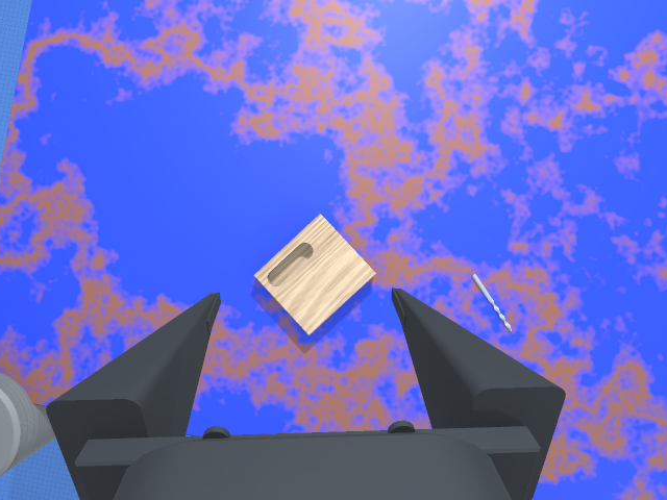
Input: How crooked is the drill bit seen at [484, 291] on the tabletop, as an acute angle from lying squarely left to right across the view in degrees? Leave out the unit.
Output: 57
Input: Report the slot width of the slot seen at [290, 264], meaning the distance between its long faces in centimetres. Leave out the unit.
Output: 1.3
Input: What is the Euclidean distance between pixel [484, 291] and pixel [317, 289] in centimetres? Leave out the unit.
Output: 13.6
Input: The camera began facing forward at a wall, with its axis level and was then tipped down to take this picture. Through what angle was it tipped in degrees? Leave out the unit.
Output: 88
